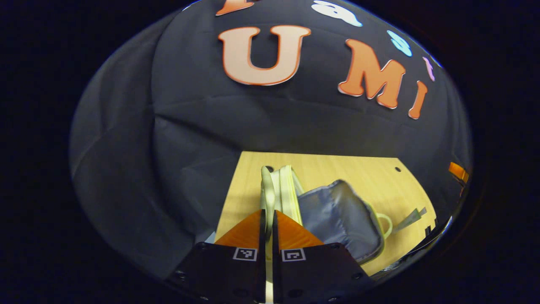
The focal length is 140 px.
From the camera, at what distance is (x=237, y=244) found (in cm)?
7.0

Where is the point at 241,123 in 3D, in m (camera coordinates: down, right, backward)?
(-0.165, -0.129, -0.612)

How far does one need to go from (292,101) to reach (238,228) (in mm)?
560

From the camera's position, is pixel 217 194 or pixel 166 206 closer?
pixel 166 206

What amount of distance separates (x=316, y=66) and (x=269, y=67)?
7.14 inches

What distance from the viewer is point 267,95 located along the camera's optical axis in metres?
0.517

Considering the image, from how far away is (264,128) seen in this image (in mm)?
640

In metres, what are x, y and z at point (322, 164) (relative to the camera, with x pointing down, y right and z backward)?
(0.056, 0.271, -0.649)

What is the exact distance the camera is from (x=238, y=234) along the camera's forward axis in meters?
0.083

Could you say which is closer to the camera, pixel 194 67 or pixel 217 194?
pixel 194 67

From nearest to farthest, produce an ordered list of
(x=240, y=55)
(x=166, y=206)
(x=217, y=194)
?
(x=240, y=55) → (x=166, y=206) → (x=217, y=194)

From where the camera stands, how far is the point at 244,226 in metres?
0.097

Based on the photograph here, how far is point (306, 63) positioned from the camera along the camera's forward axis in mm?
393

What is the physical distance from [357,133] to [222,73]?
2.352 feet

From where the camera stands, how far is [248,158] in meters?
0.675

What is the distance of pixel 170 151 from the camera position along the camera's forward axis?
0.539m

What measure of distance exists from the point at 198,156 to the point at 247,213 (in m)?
0.454

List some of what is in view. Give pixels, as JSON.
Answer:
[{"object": "tube", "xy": [411, 215]}, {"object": "small cream suitcase", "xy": [287, 190]}]
